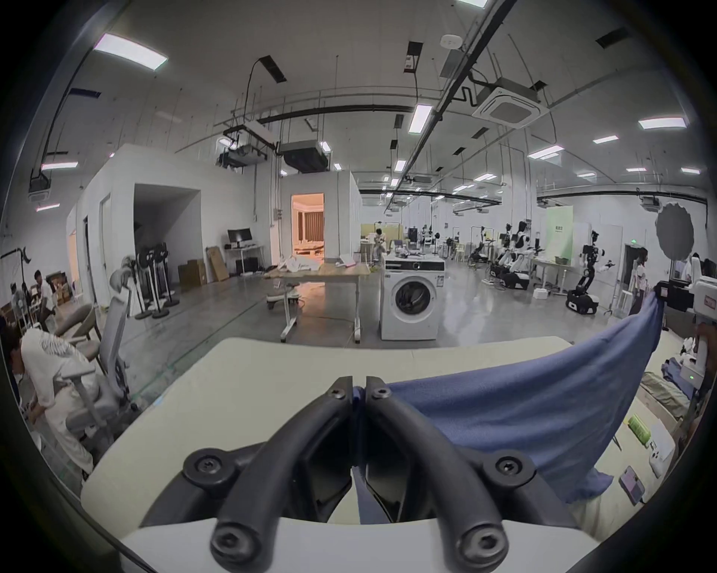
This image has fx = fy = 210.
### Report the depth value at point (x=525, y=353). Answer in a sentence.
Seen from the camera, point (x=525, y=353) lies at a depth of 32.2 in.

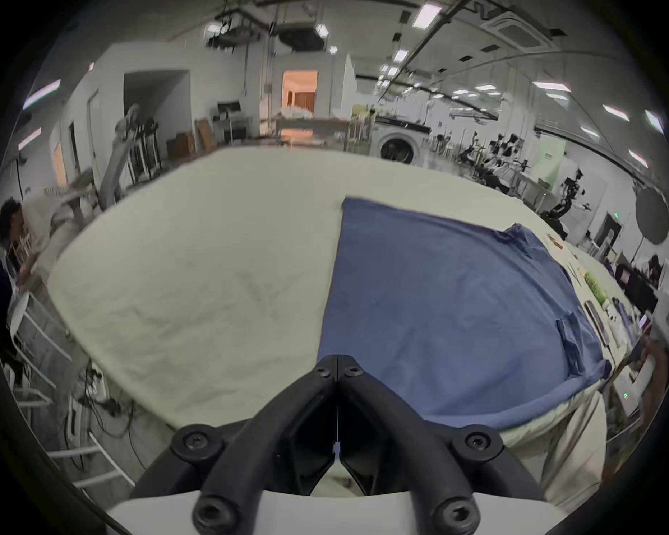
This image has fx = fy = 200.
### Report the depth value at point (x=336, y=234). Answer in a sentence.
Seen from the camera, point (x=336, y=234) lies at a depth of 14.1 in.

